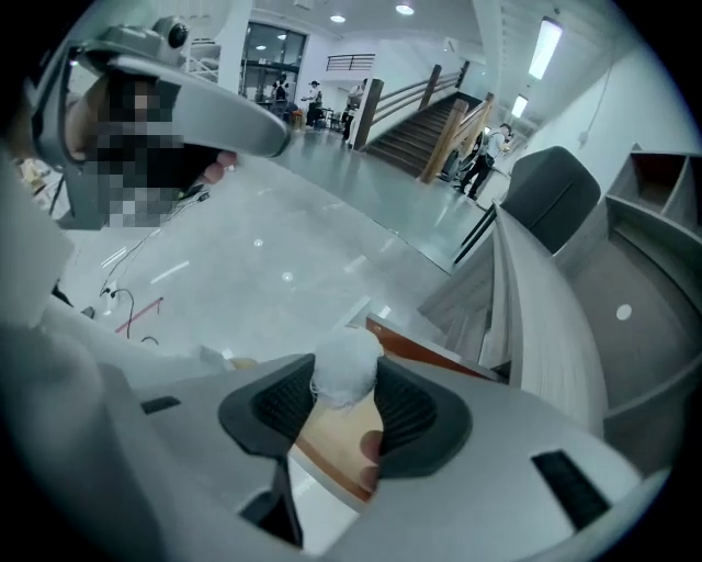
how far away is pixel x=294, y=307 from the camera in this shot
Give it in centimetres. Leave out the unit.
80.1
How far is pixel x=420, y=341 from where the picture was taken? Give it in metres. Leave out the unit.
0.189
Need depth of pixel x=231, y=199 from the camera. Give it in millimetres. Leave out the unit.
1247
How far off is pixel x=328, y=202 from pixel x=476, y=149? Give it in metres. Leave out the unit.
3.012
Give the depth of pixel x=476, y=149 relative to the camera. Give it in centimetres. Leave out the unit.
202.3
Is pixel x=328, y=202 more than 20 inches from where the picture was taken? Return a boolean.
True
